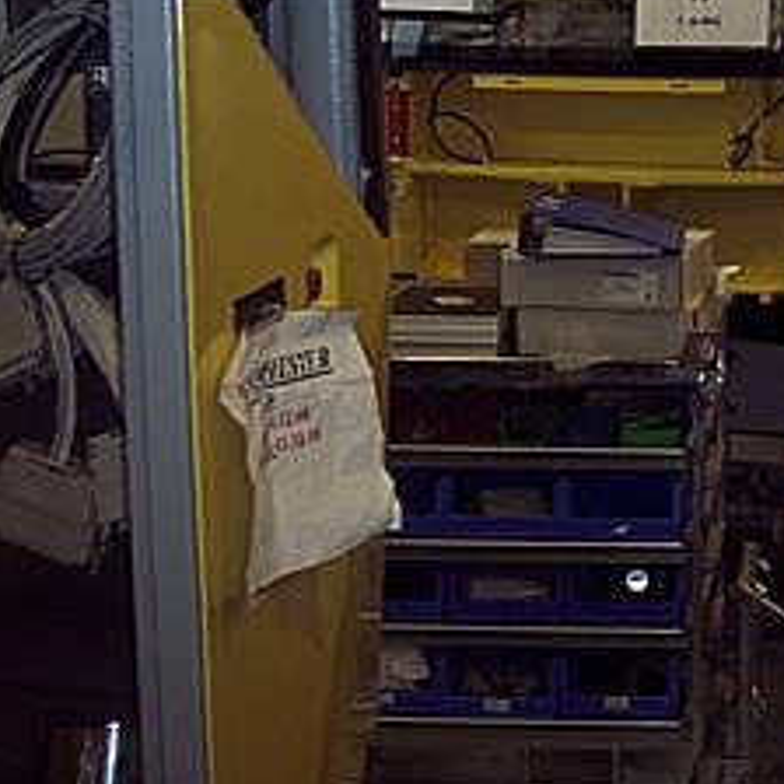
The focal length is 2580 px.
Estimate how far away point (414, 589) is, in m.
4.238
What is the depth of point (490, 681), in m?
4.234
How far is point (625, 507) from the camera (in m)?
4.176
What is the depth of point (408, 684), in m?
4.230
